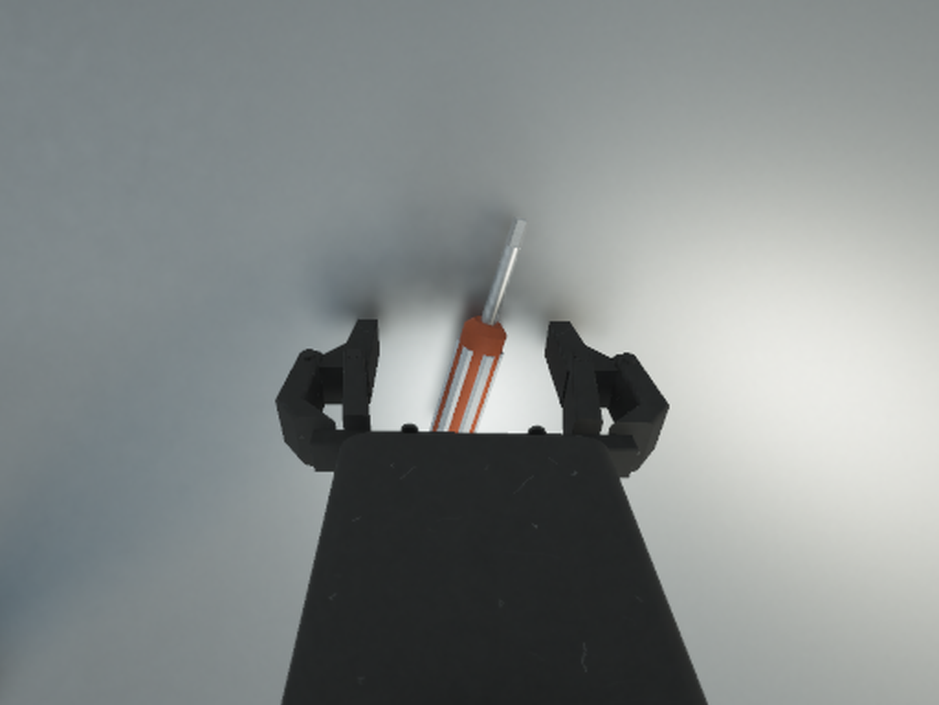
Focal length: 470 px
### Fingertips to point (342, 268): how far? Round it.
about 0.05 m

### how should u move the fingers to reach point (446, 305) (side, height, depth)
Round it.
0.01 m to the left / 0.01 m up / 0.01 m forward

